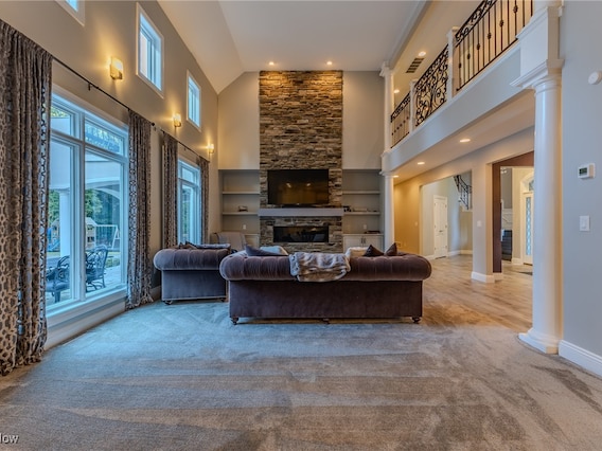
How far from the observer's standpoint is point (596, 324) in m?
2.37

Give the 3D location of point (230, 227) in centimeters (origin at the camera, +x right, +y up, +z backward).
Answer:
(-201, -4, -890)

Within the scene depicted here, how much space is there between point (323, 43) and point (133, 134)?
501 centimetres

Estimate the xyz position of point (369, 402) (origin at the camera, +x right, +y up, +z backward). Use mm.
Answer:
(427, -1110, -1956)

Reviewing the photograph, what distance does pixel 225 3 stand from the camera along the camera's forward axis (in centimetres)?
557

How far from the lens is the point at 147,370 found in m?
2.41

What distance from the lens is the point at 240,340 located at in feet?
9.99

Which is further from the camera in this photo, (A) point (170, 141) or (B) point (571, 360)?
(A) point (170, 141)

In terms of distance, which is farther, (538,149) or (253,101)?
(253,101)

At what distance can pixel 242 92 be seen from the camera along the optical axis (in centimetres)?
852

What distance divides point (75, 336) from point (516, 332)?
448cm

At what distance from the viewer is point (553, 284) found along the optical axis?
9.04 ft

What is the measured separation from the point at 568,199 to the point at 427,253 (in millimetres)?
7636

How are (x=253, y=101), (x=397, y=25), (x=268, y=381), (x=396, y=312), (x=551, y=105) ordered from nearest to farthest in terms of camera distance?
1. (x=268, y=381)
2. (x=551, y=105)
3. (x=396, y=312)
4. (x=397, y=25)
5. (x=253, y=101)

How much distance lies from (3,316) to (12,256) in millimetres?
432

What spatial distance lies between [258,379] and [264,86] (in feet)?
26.3

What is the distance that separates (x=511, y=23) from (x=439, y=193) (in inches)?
244

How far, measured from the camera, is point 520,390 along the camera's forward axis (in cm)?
210

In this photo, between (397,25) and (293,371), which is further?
(397,25)

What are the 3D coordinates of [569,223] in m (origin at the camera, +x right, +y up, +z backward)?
(2.23, 0.01, -2.60)

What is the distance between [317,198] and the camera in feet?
28.0

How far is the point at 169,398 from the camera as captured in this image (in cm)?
200

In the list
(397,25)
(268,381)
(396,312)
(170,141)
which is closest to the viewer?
(268,381)
